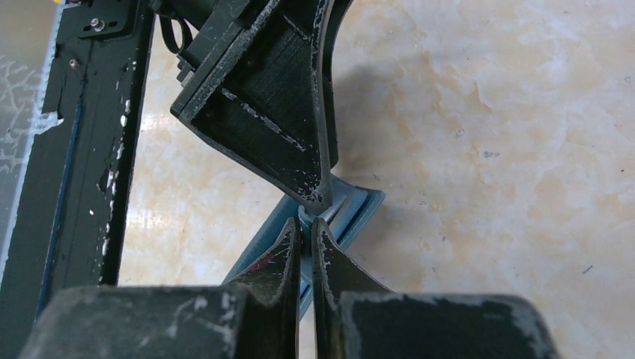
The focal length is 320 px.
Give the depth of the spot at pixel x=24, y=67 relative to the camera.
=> 37.3 centimetres.
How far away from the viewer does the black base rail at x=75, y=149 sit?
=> Roughly 33.1 centimetres.
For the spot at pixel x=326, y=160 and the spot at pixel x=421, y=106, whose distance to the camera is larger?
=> Probably the spot at pixel x=421, y=106.
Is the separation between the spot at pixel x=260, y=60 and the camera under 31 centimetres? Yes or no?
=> Yes
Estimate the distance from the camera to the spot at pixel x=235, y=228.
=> I'd estimate 26.8 centimetres.
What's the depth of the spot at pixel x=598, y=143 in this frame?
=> I'd estimate 21.0 centimetres.
